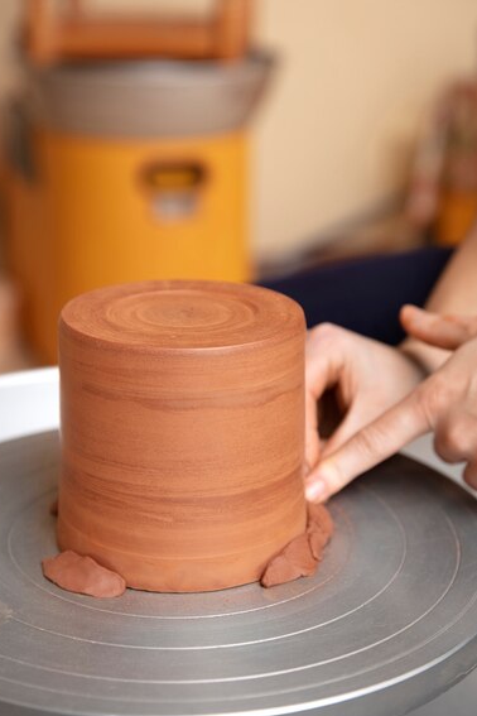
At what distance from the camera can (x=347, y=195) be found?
12.0ft

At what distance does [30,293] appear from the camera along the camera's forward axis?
9.05ft

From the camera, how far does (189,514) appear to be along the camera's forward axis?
75cm

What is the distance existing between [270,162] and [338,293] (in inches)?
87.1

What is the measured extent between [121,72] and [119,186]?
0.28 m

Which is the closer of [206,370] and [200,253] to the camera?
[206,370]

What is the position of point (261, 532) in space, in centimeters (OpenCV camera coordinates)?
(2, 12, 78)

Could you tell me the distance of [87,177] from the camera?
2459 millimetres

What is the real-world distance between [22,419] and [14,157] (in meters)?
1.70

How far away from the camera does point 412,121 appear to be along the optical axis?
3654 millimetres

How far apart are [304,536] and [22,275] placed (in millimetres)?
2128

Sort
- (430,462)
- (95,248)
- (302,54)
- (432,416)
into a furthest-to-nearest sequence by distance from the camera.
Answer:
1. (302,54)
2. (95,248)
3. (430,462)
4. (432,416)

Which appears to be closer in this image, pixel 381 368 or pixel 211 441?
pixel 211 441

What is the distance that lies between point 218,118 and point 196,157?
0.35 ft

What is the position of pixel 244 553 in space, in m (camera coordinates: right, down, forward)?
(0.00, 0.14, 0.77)

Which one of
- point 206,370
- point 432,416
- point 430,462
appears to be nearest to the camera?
point 206,370

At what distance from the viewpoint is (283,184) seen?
3.54 m

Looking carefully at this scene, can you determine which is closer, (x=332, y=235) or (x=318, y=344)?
(x=318, y=344)

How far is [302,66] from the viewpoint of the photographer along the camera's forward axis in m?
3.44

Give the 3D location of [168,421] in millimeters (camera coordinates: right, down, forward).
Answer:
(-47, 42, 732)

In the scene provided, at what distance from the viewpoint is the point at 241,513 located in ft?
2.51

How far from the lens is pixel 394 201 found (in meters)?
3.73

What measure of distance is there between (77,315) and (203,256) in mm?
1810
